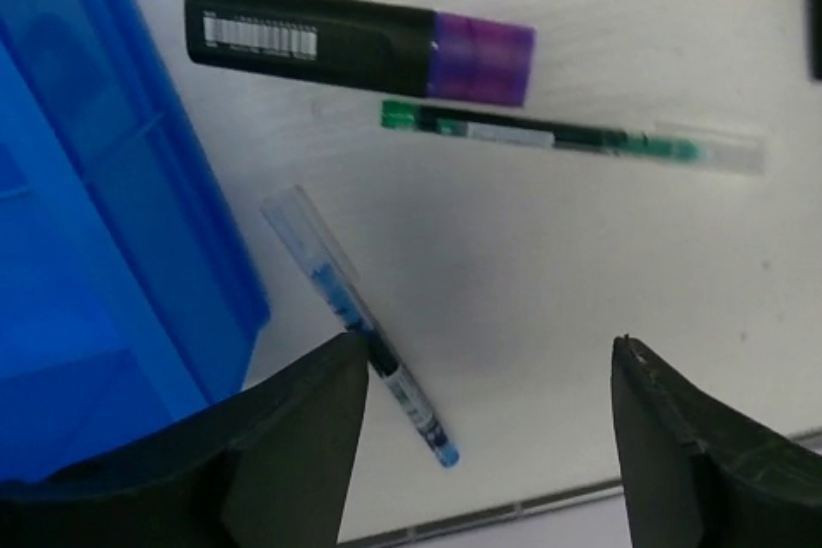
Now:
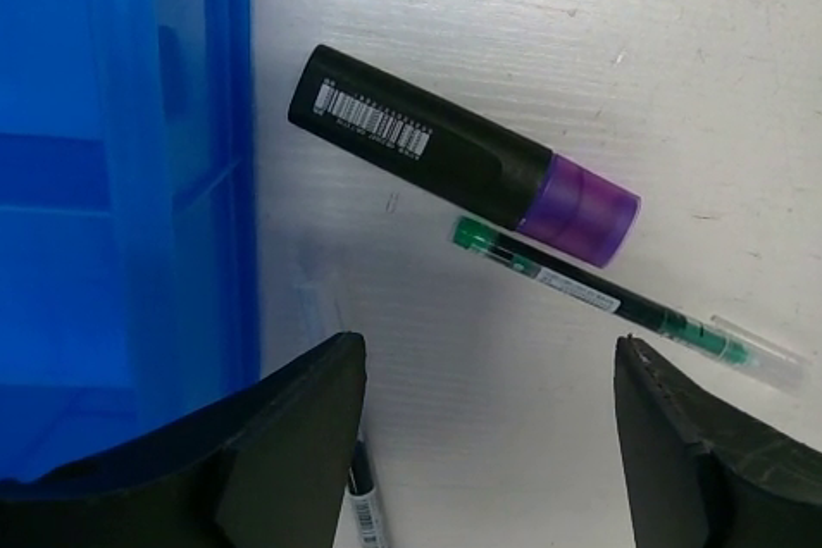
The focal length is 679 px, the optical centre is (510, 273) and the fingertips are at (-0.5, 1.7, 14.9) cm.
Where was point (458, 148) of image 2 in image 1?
[346, 37]
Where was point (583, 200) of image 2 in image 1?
[480, 49]
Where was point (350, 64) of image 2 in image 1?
out of view
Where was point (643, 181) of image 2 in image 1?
[539, 11]
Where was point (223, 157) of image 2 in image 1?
[140, 116]
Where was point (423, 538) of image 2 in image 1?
[461, 396]
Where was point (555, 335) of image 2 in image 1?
[510, 183]
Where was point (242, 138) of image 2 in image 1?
[159, 92]
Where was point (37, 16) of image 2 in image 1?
out of view
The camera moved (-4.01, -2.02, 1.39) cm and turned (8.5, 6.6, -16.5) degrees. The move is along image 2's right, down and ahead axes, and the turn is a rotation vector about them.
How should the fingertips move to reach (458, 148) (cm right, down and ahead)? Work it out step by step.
Match in image 1: (346, 37)
Lens distortion: small
Without the rotation = (346, 37) rotated by (-8.5, -6.6, 16.5) degrees = (330, 92)
Shift in x = 330 − 458 = -128 px
Pixels from centre = 330 − 510 = -180 px
Depth = (focal length × move right − pixels from centre × move ahead) / shift = (679 × (-4.01) − (-180) × 1.39) / (-128) = (-2722.79 − (-250.2)) / (-128) = -2472.59 / (-128) = 19.3 cm
Right of the camera = (x − centre x) × depth / focal length = (458 − 510) × 19.3 / 679 = -1.5 cm
Down from the camera = (y − centre y) × depth / focal length = (148 − 273) × 19.3 / 679 = -3.6 cm
From the fingertips = (right, down, depth) − fingertips = (-1.5, -3.6, 19.3) − (-0.5, 1.7, 14.9) = (-1.0, -5.3, 4.4) cm
Would the fingertips close on that exact spot? no
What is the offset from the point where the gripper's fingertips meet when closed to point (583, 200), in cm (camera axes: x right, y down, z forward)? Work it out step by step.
Match in image 1: (480, 49)
Lens distortion: small
Without the rotation = (480, 49) rotated by (-8.5, -6.6, 16.5) degrees = (454, 144)
Shift in x = 454 − 583 = -129 px
Pixels from centre = 454 − 510 = -56 px
Depth = (focal length × move right − pixels from centre × move ahead) / shift = (679 × (-4.01) − (-56) × 1.39) / (-129) = (-2722.79 − (-77.84)) / (-129) = -2644.95 / (-129) = 20.5 cm
Right of the camera = (x − centre x) × depth / focal length = (583 − 510) × 20.5 / 679 = 2.2 cm
Down from the camera = (y − centre y) × depth / focal length = (200 − 273) × 20.5 / 679 = -2.2 cm
From the fingertips = (right, down, depth) − fingertips = (2.2, -2.2, 20.5) − (-0.5, 1.7, 14.9) = (2.7, -3.9, 5.6) cm
Would the fingertips close on that exact spot? no
